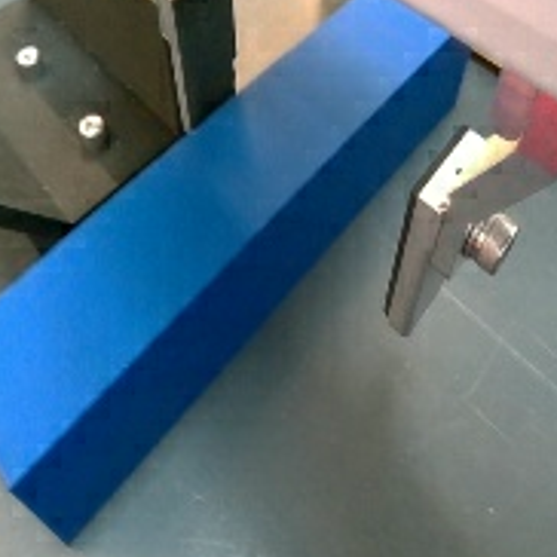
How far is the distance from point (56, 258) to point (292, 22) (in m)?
0.16

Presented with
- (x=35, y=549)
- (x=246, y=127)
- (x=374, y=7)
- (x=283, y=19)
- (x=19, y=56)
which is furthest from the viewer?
(x=283, y=19)

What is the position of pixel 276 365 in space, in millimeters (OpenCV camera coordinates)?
(-1, 21, 155)

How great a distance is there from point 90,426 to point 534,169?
0.10 meters

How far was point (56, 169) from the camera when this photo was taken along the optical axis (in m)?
0.19

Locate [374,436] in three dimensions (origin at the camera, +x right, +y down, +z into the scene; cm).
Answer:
(2.9, 3.6, 14.4)

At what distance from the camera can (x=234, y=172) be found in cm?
14.3

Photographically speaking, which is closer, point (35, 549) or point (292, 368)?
point (35, 549)

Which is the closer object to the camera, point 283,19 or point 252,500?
point 252,500

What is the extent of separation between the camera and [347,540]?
13.1cm

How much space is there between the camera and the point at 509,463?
14.1cm

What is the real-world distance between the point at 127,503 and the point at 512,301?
0.14m

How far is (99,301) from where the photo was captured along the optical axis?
0.12m

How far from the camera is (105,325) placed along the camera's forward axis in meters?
0.12

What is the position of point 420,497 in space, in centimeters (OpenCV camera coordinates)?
(4.1, 4.7, 13.6)

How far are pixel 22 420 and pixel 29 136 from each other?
0.12m

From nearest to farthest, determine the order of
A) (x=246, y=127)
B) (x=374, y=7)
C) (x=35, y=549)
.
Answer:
(x=35, y=549) → (x=246, y=127) → (x=374, y=7)

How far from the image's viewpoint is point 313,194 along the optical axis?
14.8 centimetres

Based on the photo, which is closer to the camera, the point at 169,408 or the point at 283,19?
the point at 169,408

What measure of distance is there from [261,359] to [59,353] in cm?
6.3

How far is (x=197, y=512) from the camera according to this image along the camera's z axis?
13.4 cm

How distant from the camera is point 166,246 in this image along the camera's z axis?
0.428 feet
